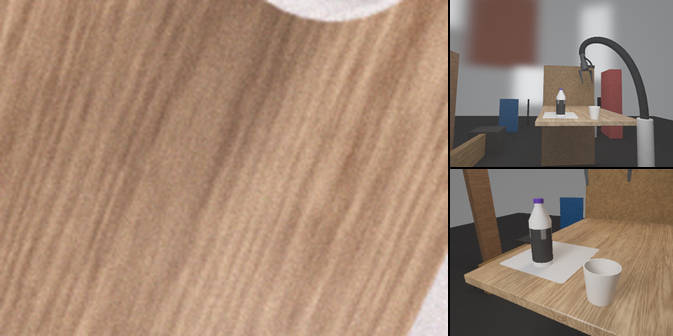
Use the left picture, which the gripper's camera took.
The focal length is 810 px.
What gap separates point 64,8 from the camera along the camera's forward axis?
1.194ft

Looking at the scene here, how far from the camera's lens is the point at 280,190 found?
0.368 meters

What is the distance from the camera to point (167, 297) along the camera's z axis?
1.279 feet

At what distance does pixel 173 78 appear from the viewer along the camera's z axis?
1.193 ft
